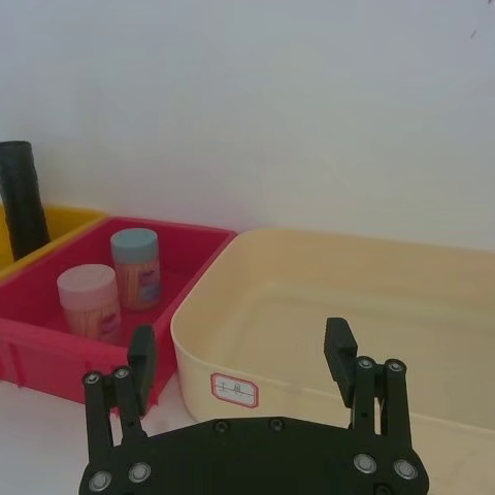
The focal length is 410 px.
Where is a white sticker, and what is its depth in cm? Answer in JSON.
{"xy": [235, 391], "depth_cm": 25.5}
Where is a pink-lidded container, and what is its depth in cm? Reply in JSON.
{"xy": [88, 286], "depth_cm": 34.0}
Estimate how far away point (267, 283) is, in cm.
48.8
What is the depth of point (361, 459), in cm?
10.4
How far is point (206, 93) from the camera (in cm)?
44.2
